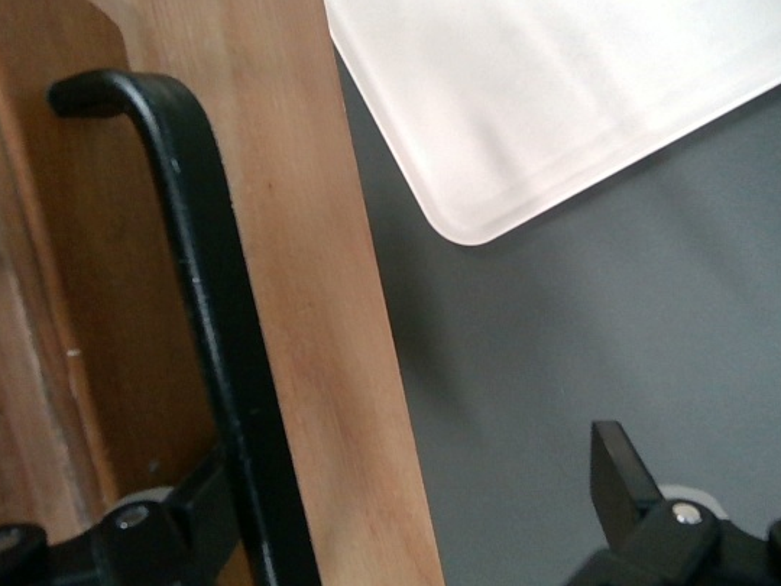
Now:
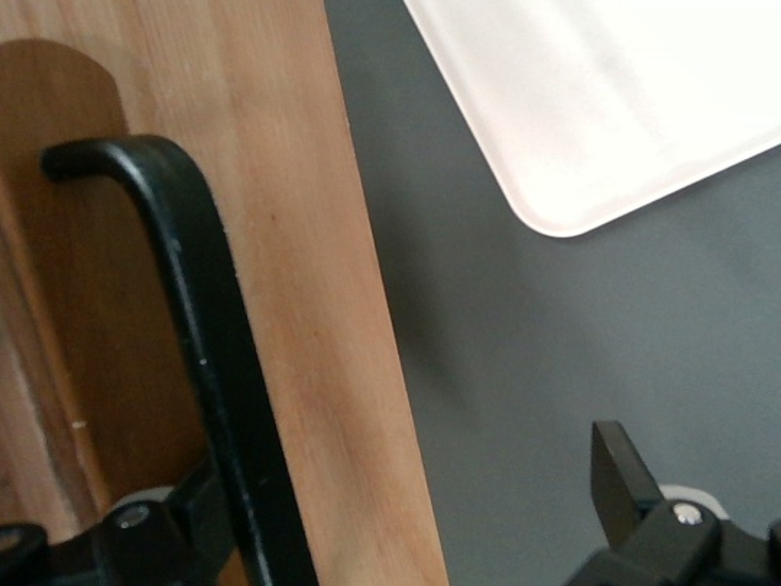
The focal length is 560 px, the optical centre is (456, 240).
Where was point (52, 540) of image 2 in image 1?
on the gripper
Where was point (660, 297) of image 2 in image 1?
[564, 300]
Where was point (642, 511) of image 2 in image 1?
on the gripper
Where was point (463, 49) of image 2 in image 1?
[381, 74]
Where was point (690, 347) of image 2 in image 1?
[593, 347]
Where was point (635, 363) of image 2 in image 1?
[546, 365]
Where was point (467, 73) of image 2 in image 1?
[386, 95]
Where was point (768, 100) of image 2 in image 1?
[643, 113]
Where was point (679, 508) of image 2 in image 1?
on the gripper
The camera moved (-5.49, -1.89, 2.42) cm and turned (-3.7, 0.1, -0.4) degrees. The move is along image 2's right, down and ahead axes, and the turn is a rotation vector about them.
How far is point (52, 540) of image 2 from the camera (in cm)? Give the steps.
Same point in image 1: it moves with the camera, so can't triangulate
Depth by eye ≈ 11.7 cm
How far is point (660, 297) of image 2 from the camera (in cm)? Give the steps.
Same point in image 1: (564, 300)
Lens distortion: small
Without the rotation = (564, 300) rotated by (3.7, -0.1, 0.4) degrees = (562, 264)
Shift in x = 562 - 660 = -98 px
Pixels from centre = 562 - 456 = 106 px
Depth = (focal length * move right - pixels from centre * move ahead) / shift = (560 * (-5.49) - 106 * 2.42) / (-98) = (-3074.4 - 256.52) / (-98) = -3330.92 / (-98) = 34.0 cm
